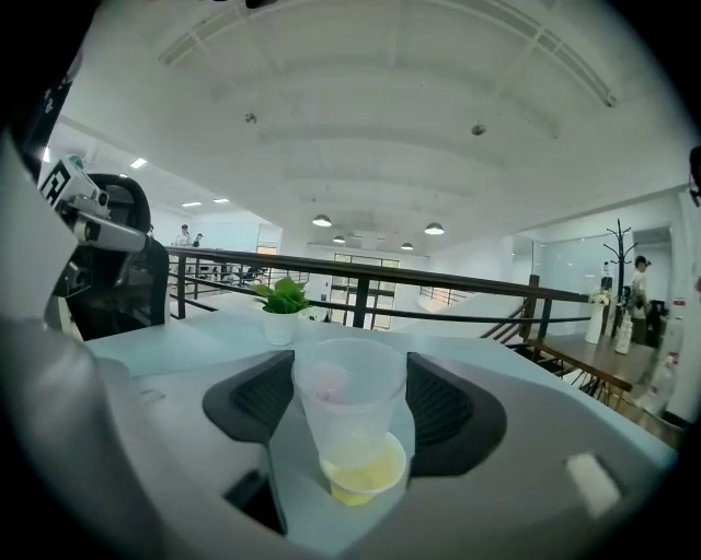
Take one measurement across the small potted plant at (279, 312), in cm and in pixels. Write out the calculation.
Actual size ≈ 12.5 cm
Opposite edges: (264, 316), (308, 305)
Size in the image = sqrt((308 - 264)^2 + (316 - 305)^2) = 45 px
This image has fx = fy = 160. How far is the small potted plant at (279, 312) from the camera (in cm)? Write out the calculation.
Distance = focal length * actual size / size in the image = 160 * 12.5 / 45 = 44.4 cm
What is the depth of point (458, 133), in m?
2.15
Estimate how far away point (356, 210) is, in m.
5.83
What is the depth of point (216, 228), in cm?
566.5
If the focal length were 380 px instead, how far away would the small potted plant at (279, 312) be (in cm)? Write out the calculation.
Distance = focal length * actual size / size in the image = 380 * 12.5 / 45 = 105.6 cm
